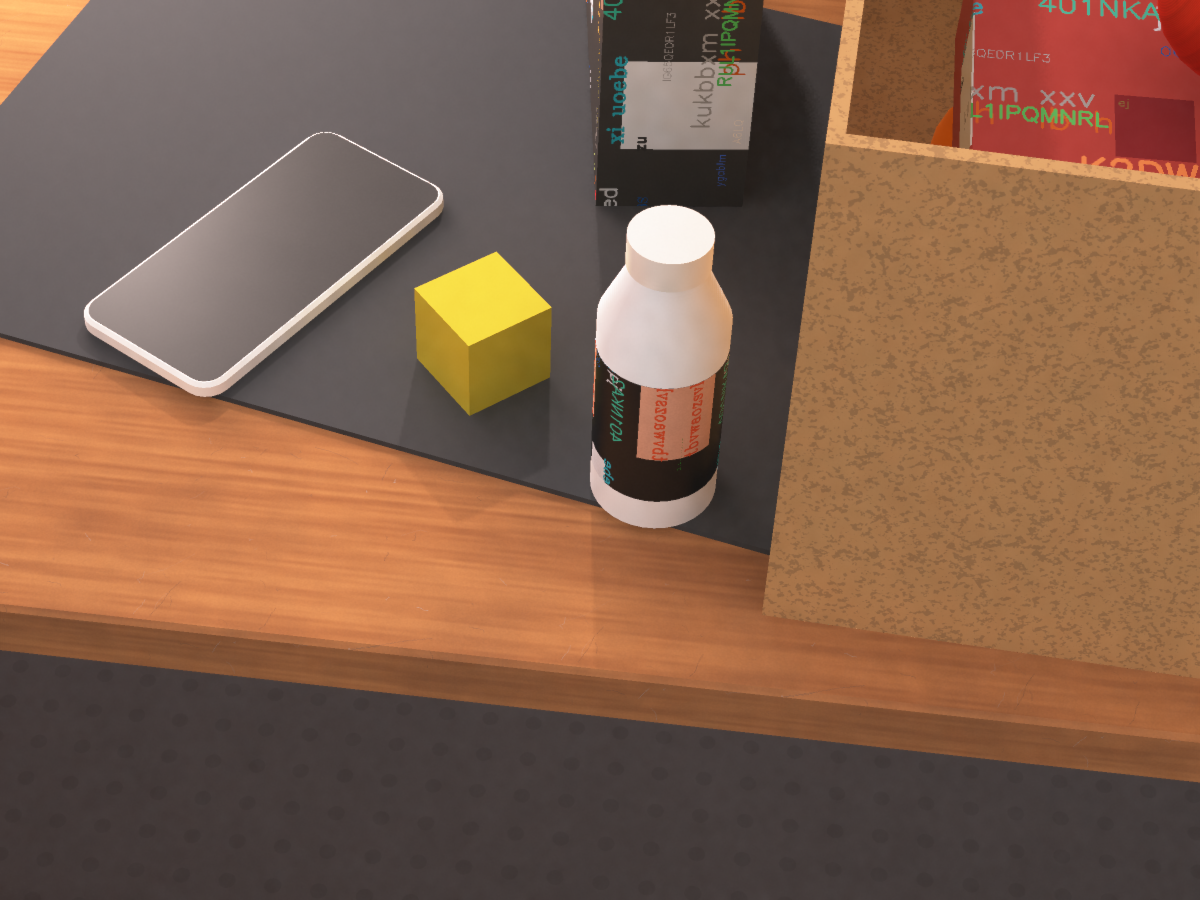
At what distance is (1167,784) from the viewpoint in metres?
1.699

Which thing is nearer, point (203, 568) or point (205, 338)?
point (203, 568)

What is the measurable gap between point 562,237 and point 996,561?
10.38 inches

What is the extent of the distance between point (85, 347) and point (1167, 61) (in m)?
0.434

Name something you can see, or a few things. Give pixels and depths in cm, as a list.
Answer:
- cube (483, 332): 85.3 cm

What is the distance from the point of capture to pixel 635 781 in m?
1.686

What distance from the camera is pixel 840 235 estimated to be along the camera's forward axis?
2.231ft

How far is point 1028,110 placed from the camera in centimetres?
83.1

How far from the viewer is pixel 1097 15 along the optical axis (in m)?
0.855

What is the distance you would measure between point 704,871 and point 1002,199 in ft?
3.434

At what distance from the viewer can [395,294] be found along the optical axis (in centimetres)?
92.1

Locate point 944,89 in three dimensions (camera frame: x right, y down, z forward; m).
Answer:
(0.157, -0.164, 1.024)

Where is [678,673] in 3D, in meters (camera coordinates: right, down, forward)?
(0.028, 0.079, 0.798)

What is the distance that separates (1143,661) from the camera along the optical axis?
2.629ft

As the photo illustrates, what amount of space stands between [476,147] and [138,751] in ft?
2.764

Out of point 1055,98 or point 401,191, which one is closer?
point 1055,98

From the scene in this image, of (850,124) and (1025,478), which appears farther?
(850,124)

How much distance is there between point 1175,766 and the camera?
2.619ft
